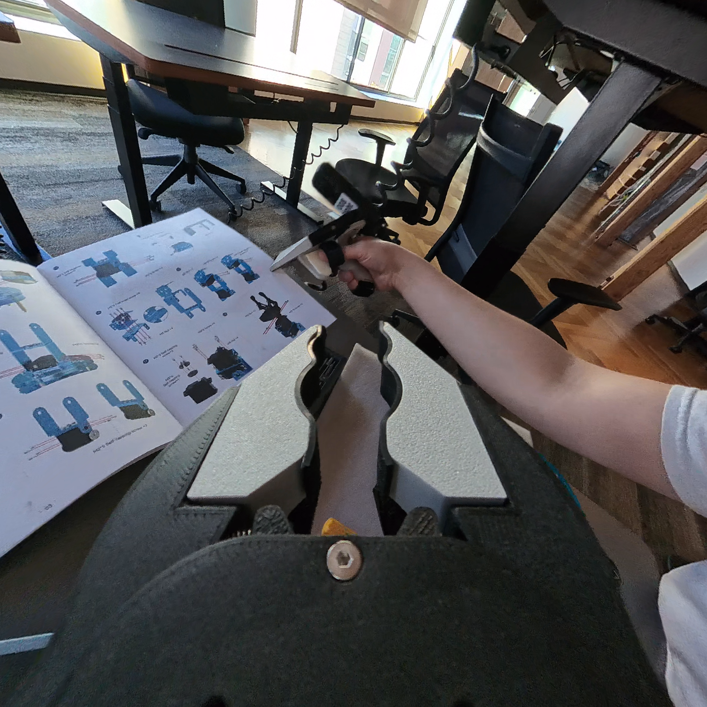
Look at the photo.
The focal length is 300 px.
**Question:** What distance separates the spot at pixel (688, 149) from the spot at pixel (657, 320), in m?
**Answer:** 2.429 meters.

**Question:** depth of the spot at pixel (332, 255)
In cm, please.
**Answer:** 39.9 centimeters.

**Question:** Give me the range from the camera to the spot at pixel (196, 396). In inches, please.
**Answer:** 11.8 inches.

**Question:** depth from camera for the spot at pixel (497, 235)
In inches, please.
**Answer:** 24.9 inches.

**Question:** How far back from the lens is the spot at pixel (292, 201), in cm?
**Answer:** 210.9 centimeters.

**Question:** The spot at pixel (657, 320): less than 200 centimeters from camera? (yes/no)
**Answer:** No.

